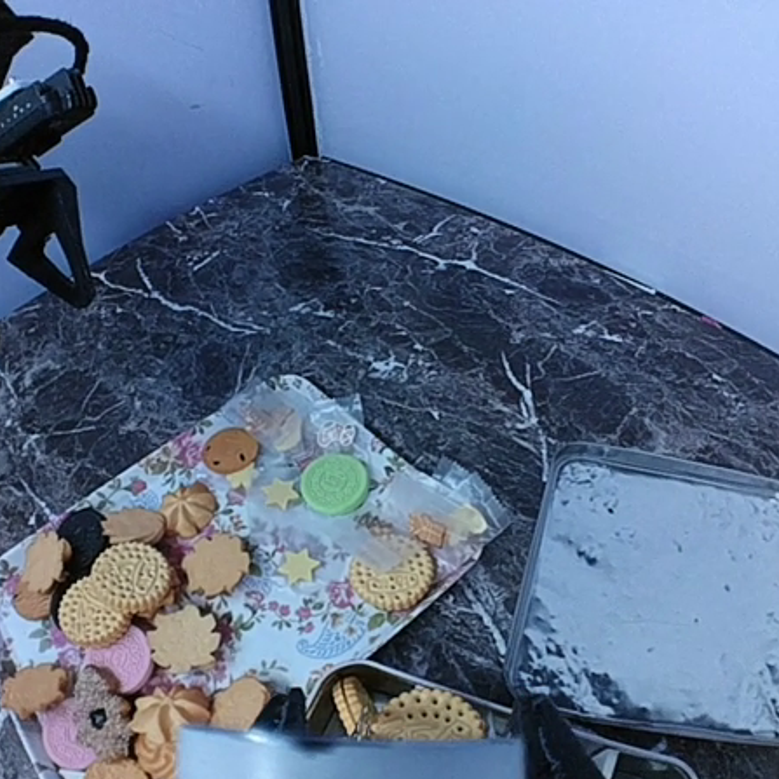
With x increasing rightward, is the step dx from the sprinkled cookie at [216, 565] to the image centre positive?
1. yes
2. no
1
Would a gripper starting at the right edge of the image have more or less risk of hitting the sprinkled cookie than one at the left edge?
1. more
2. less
2
